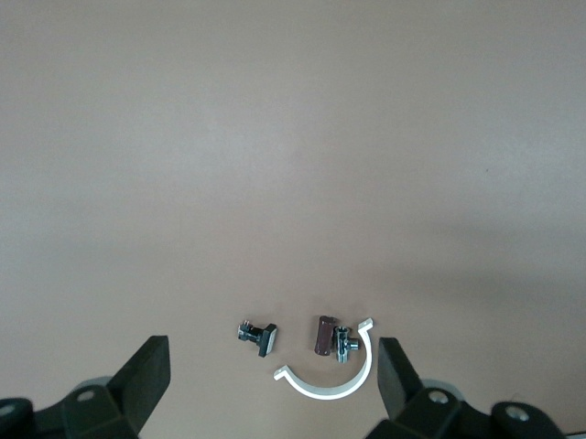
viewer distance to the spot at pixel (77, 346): 68cm
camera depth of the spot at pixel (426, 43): 54cm
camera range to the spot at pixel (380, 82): 56cm
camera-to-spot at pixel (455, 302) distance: 58cm
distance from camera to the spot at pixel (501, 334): 58cm
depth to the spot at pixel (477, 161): 55cm
